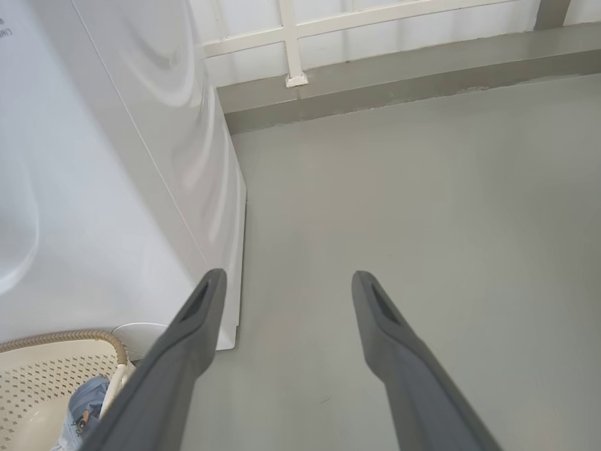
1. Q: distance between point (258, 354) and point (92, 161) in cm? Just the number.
35.6
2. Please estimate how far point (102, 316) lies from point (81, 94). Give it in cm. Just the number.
28.6
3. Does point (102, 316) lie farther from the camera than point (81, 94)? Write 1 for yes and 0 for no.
1
